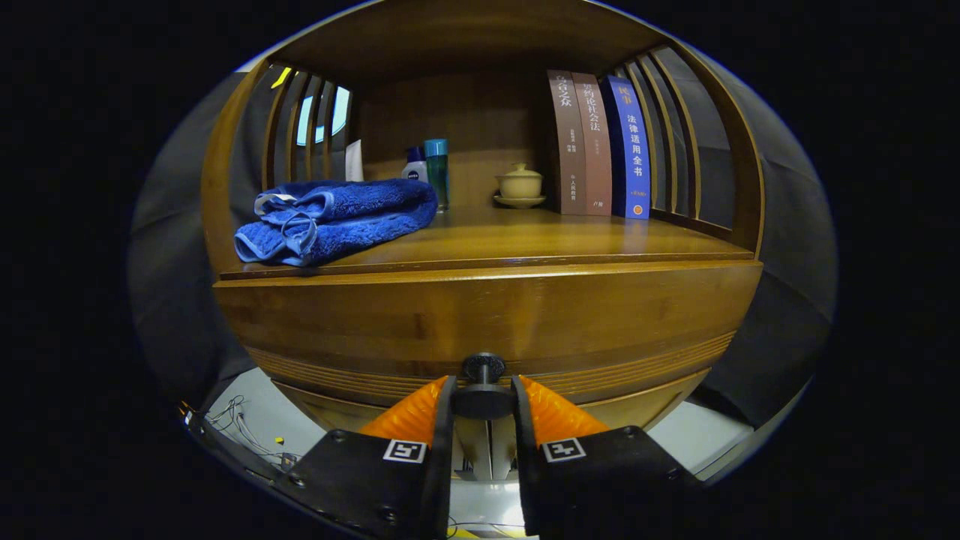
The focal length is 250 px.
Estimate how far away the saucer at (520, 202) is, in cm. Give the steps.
Real span: about 7.2 cm
Edge pixels: (496, 201), (543, 201)
Span in the image = 543 - 496 = 47 px
Depth = focal length * real span / span in the image = 250 * 7.2 / 47 = 38.3 cm
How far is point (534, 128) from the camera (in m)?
0.379
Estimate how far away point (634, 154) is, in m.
0.237
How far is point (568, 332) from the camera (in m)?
0.130
